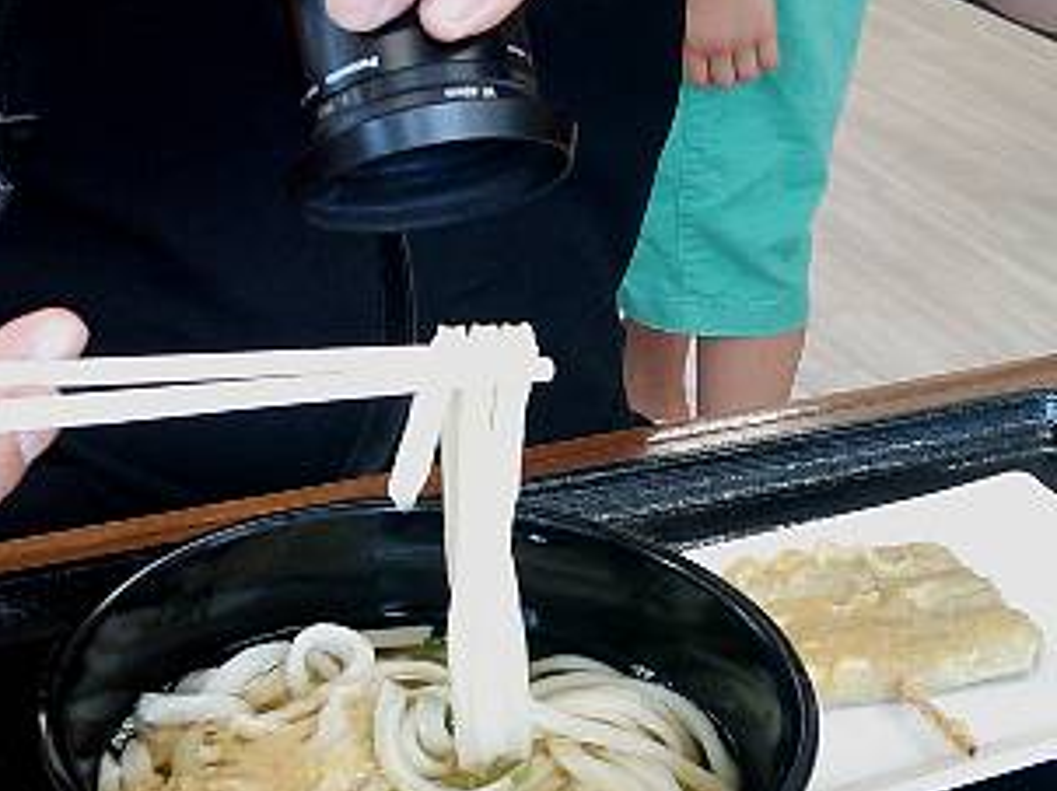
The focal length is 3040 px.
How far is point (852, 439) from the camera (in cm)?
79.2
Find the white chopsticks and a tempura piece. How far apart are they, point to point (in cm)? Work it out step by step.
White chopsticks: at (15, 376), depth ≈ 55.8 cm
Tempura piece: at (890, 621), depth ≈ 70.0 cm
Difference in the image plane ≈ 20.1 cm
Depth difference = 70.0 − 55.8 = 14.2 cm
Distance = √(difference in the image plane² + depth difference²) = √(20.1² + 14.2²) = 24.6 cm
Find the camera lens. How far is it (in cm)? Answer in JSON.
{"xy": [404, 96], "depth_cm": 59.7}
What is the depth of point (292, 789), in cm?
64.3
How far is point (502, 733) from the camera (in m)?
0.654
